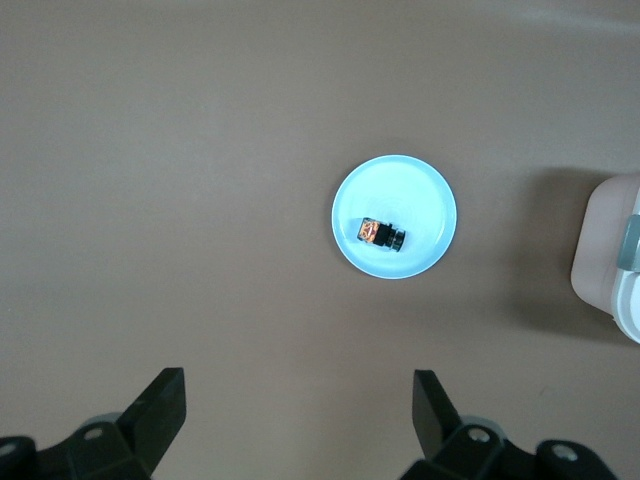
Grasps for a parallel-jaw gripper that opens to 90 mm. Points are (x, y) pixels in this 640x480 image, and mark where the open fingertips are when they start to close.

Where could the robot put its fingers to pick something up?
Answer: [[396, 257], [399, 285]]

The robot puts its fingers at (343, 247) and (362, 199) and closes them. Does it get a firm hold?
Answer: No

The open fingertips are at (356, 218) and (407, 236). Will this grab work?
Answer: Yes

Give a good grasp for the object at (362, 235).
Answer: [[374, 249], [385, 215]]

